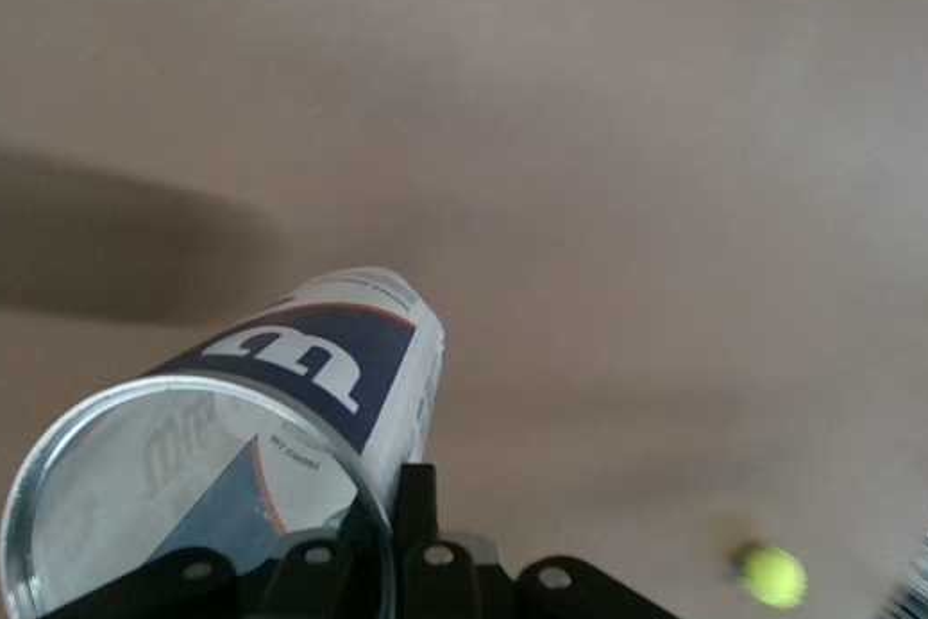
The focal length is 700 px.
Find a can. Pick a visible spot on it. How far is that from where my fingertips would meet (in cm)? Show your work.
Where the fingertips would meet: at (398, 531), depth ≈ 16.4 cm
Can: at (335, 390), depth ≈ 14.7 cm
Forward = object depth − fingertip depth = 14.7 − 16.4 = -1.7 cm
Right of the fingertips ≈ -1.2 cm
Down from the fingertips ≈ -3.6 cm
Distance = √(forward² + right² + down²) = √((-1.7)² + (-1.2)² + (-3.6)²) = 4.2 cm
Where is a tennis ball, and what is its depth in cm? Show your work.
Position in the image: (771, 569)
Edges: (758, 599), (783, 550)
Apparent size = √((783 − 758)² + (599 − 550)²) = 55 px
Actual size ≈ 6.8 cm
Distance from the camera = focal length × actual size / apparent size = 700 × 6.8 / 55 = 86.5 cm
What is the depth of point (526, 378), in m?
0.539
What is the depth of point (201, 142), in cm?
35.0
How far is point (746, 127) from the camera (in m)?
0.541
